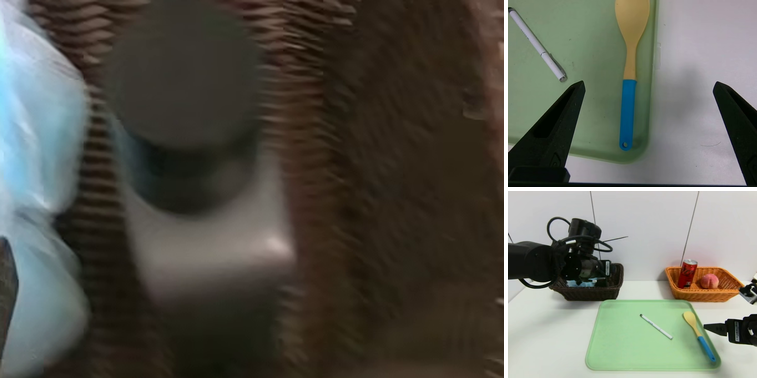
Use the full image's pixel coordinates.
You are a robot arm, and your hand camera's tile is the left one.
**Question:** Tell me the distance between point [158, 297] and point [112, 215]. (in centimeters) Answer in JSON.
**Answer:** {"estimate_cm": 11.4}

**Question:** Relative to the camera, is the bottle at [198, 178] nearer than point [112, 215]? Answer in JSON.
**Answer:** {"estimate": true}

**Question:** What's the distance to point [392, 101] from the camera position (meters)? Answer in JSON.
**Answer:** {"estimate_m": 0.271}

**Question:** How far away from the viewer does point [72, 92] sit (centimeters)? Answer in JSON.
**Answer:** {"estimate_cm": 24.2}

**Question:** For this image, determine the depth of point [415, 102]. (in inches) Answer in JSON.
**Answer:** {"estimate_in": 10.1}

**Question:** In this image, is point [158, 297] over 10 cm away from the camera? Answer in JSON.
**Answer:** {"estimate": true}

